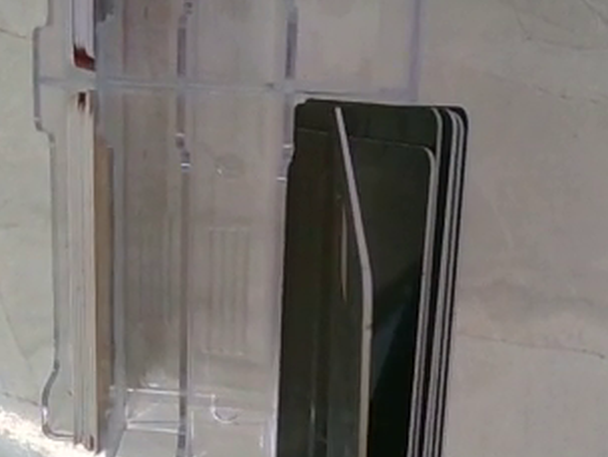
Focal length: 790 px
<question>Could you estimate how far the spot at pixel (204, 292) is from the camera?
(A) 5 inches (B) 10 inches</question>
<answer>(B) 10 inches</answer>
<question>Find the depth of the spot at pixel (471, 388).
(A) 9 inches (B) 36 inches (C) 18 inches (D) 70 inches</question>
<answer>(A) 9 inches</answer>
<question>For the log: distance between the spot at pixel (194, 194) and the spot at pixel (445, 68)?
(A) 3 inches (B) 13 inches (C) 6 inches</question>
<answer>(A) 3 inches</answer>
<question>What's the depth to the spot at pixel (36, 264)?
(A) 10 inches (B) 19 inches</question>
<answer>(A) 10 inches</answer>
